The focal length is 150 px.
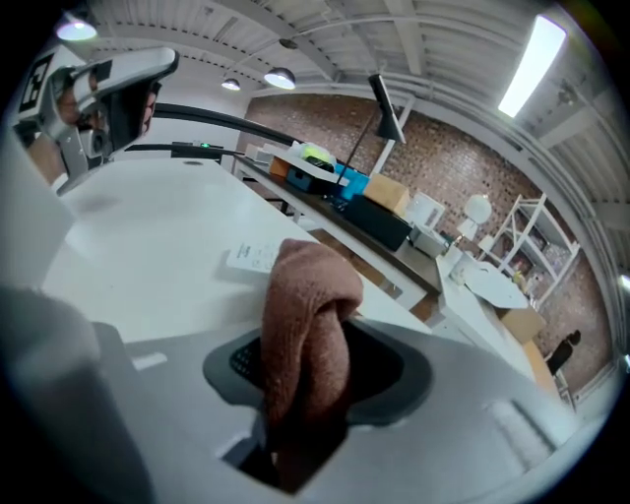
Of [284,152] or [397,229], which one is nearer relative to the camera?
[397,229]

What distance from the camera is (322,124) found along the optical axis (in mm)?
2645

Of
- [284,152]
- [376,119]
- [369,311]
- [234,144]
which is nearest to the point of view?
[369,311]

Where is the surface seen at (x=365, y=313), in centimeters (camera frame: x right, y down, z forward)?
(5.9, 8.1, 16.4)

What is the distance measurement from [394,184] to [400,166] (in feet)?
7.343

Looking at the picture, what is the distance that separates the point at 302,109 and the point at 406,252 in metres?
4.112

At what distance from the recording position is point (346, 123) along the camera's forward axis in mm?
2342

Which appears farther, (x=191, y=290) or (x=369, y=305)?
(x=369, y=305)

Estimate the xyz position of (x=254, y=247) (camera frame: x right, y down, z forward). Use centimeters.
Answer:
(-7.8, 0.2, 17.8)

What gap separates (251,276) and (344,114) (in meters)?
3.441

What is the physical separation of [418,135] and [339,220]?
8.368ft

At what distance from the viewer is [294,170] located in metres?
0.549

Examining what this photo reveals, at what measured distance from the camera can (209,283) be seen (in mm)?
115

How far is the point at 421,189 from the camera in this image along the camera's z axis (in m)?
1.902

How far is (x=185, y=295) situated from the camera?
0.316 ft

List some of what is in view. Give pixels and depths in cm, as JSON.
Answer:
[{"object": "remote control", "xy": [255, 257], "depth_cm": 16.6}]

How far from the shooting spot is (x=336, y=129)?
8.203 ft

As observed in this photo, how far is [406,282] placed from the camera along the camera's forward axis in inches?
14.83
